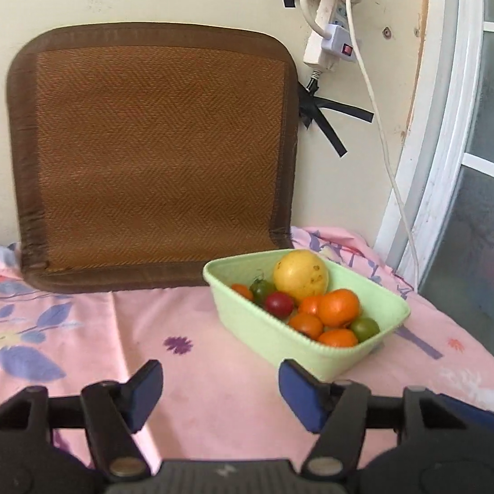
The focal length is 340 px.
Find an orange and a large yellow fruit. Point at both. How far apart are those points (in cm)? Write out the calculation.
Orange: at (338, 307), depth ≈ 29.2 cm
Large yellow fruit: at (301, 275), depth ≈ 35.7 cm
Gap across the image ≈ 3.8 cm
Depth gap = 35.7 - 29.2 = 6.5 cm
Total distance = √(gap across the image² + depth gap²) = √(3.8² + 6.5²) = 7.5 cm
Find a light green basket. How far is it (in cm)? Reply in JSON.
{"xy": [258, 329], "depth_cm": 27.8}
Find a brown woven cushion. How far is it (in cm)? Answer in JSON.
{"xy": [153, 139], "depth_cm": 38.5}
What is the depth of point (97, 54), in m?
0.30
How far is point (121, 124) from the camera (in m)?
0.36
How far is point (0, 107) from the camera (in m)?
0.30
